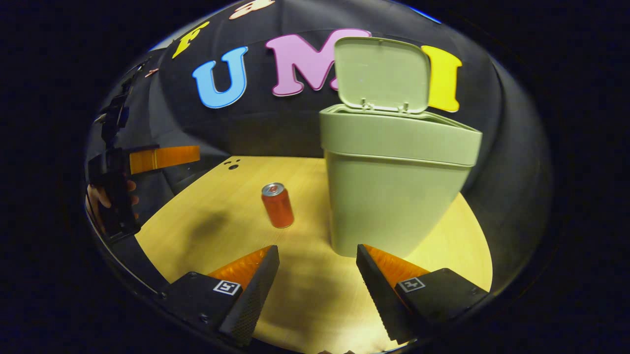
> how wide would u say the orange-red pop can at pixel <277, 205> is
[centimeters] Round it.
6 cm
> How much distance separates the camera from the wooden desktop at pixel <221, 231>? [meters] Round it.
Around 0.37 m.
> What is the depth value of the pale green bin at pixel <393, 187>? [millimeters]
It's about 163 mm away.
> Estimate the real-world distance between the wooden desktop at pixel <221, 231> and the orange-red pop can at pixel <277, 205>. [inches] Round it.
My estimate is 8 in.
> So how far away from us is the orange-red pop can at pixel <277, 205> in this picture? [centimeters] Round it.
That's 34 cm.
